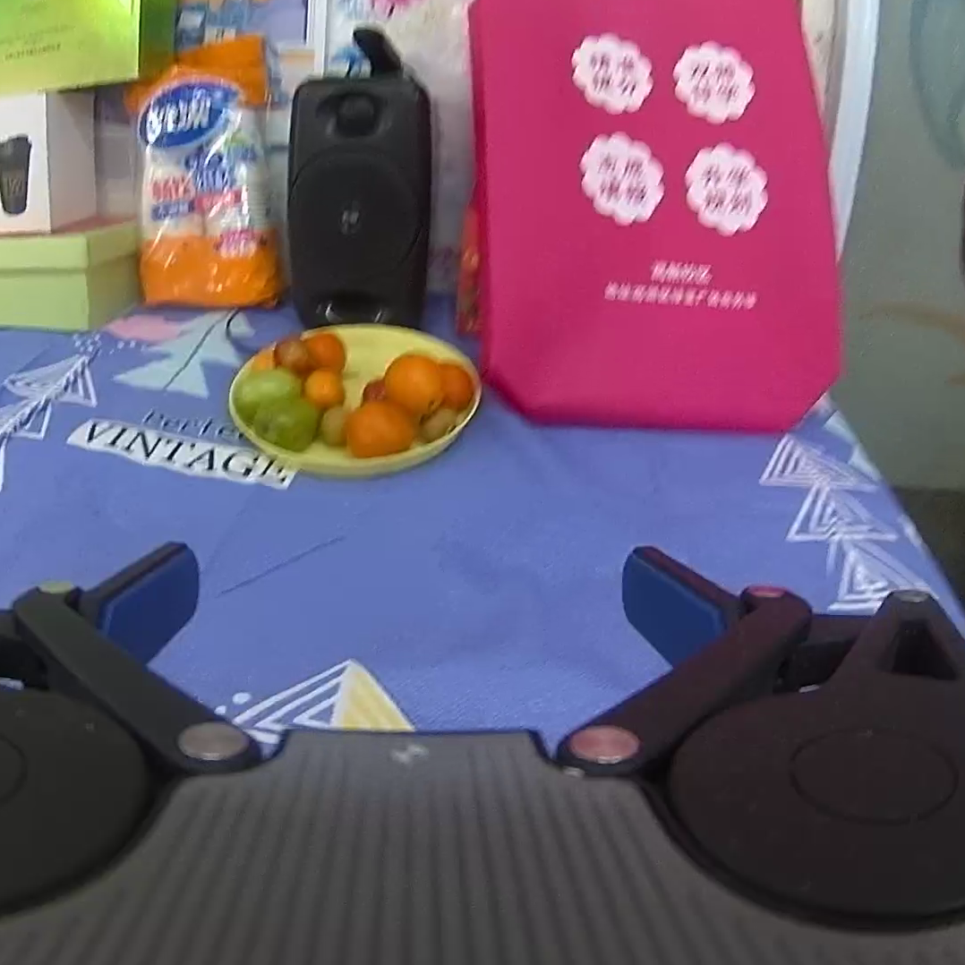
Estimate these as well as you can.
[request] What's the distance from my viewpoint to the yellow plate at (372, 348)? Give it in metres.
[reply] 0.563 metres.
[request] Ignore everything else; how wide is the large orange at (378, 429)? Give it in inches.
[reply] 1.8 inches.
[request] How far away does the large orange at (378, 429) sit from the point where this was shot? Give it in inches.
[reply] 16.6 inches.
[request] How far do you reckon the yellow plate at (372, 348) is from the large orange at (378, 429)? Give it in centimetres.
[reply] 15.4 centimetres.
